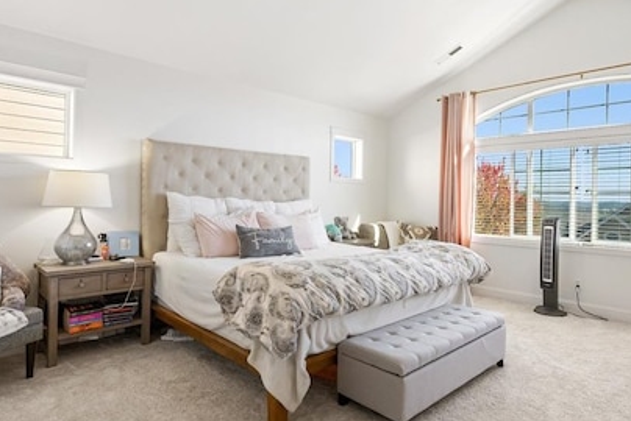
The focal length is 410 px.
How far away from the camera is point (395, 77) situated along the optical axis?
492cm

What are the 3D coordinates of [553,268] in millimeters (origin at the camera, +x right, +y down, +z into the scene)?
(2478, 602, 4108)

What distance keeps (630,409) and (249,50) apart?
397 cm

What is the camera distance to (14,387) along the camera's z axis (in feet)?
8.90

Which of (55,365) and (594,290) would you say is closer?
(55,365)

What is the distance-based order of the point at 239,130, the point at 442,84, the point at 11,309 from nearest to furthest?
the point at 11,309, the point at 239,130, the point at 442,84

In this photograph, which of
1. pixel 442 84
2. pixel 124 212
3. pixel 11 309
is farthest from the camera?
pixel 442 84

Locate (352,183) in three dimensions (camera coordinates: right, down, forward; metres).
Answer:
(0.52, -0.39, 5.64)

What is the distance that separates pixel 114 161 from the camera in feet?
12.1

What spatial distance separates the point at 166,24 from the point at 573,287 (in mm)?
4703

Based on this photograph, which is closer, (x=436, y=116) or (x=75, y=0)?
(x=75, y=0)

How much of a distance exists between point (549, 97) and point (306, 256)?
11.0 ft

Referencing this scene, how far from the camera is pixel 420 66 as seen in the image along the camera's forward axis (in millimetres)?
4782

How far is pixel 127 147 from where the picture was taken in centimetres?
377

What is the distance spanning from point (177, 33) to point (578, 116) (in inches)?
163

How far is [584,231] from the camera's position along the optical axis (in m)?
4.25

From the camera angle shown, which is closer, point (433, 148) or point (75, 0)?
point (75, 0)

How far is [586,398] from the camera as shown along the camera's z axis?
2.40 m

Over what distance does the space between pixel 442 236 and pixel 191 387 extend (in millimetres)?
3555

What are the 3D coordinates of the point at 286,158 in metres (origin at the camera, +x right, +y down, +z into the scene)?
(-0.32, -0.61, 4.78)

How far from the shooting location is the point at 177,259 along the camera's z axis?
3355mm

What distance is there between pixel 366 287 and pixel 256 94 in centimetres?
300

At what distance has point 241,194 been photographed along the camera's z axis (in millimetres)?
4407
